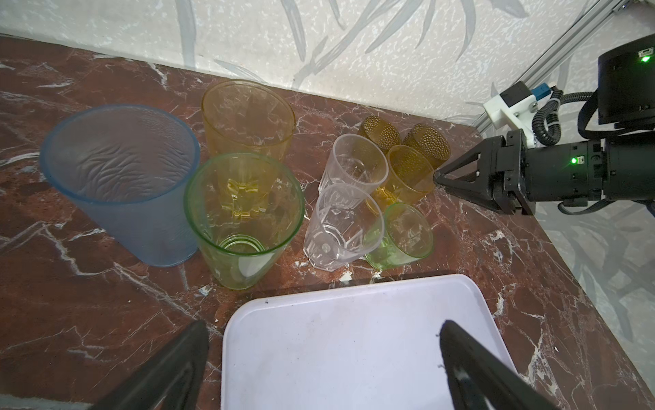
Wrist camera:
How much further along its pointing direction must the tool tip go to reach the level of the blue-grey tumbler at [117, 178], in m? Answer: 0.127 m
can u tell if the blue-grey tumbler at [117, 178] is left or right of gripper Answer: Left
